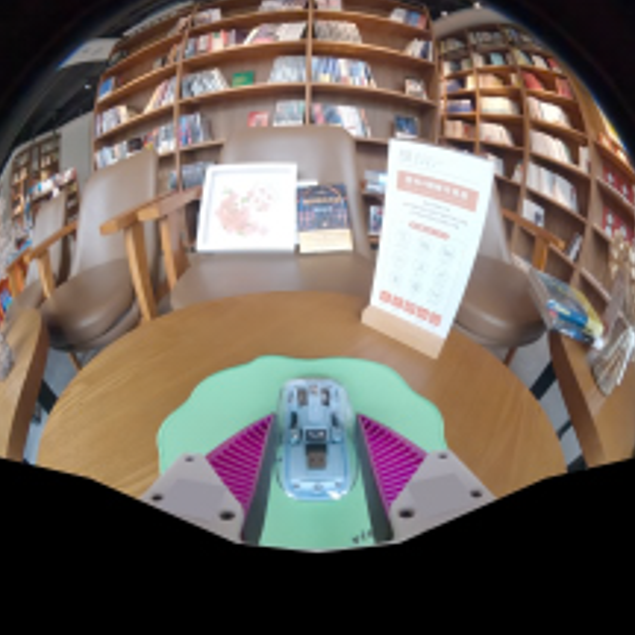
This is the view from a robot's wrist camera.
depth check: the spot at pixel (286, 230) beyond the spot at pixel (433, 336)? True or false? true
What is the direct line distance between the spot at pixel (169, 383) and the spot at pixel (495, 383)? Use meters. 0.363 m
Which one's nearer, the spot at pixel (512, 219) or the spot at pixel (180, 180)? the spot at pixel (512, 219)
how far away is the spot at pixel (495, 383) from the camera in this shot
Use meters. 0.240 m
